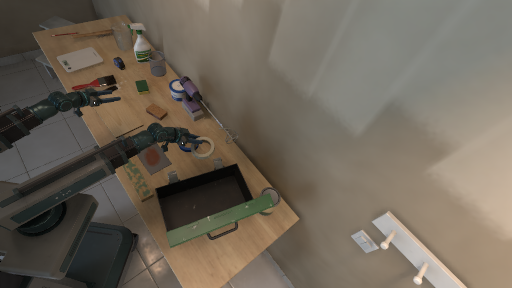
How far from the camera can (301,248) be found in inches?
58.25

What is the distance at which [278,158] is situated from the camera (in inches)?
48.40

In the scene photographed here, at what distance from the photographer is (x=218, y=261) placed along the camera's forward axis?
1.12m

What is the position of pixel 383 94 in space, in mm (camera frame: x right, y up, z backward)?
(342, 133, -679)

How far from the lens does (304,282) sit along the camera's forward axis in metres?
1.67

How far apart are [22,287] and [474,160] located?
4.857 feet

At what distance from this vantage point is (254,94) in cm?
114.2

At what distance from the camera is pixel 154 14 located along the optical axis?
1.59 metres

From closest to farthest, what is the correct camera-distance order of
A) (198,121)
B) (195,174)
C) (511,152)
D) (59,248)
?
(511,152)
(59,248)
(195,174)
(198,121)

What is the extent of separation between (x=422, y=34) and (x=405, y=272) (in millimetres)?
812

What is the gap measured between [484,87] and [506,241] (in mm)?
388

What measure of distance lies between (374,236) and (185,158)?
971 millimetres

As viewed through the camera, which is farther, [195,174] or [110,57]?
[110,57]

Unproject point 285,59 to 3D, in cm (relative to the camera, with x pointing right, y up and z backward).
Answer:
(10.5, 30.0, -89.7)

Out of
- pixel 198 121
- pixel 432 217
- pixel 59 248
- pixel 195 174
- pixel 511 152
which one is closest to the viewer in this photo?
pixel 511 152

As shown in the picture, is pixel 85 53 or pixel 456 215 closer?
pixel 456 215

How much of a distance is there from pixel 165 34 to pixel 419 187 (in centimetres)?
158.4

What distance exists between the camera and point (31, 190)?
773 mm

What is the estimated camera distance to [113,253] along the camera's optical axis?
1600 mm

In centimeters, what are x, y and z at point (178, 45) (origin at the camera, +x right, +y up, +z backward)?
(-46.7, 59.3, -152.3)

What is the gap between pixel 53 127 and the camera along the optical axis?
2285 mm

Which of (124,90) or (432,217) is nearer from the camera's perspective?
(432,217)

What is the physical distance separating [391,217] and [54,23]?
10.011 feet
